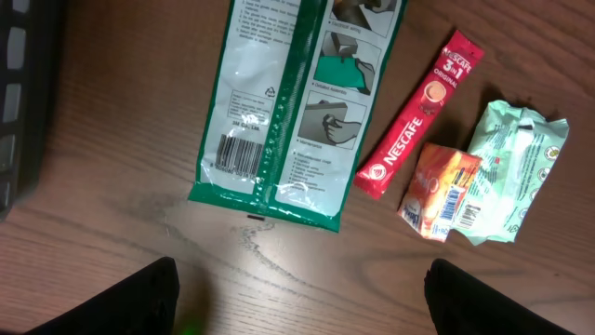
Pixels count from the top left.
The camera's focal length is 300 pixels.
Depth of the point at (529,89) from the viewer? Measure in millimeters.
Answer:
272
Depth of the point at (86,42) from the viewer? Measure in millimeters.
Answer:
242
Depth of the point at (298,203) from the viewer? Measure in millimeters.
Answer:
267
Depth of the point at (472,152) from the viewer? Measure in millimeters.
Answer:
263
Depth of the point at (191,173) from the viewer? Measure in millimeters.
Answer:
272
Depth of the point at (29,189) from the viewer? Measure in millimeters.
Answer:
252
